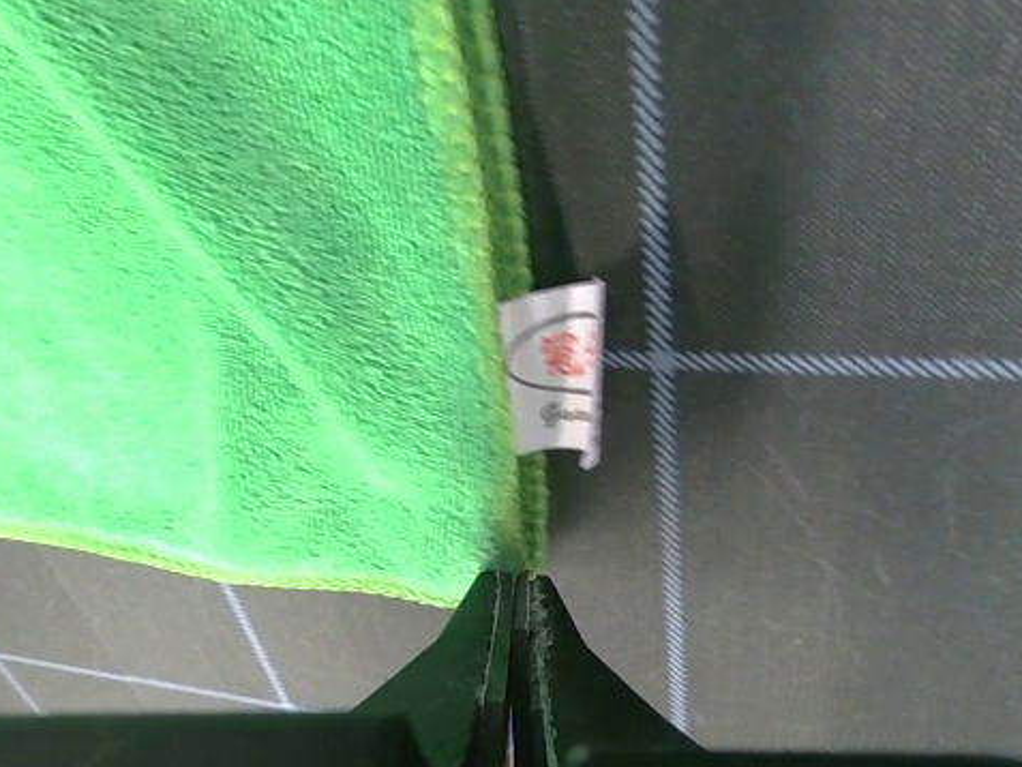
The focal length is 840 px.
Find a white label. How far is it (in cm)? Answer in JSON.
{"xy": [551, 326], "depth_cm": 11.8}
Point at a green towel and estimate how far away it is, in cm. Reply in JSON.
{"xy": [185, 234], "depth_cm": 12.4}
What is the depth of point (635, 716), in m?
0.085
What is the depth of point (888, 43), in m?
0.091
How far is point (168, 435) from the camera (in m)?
0.155
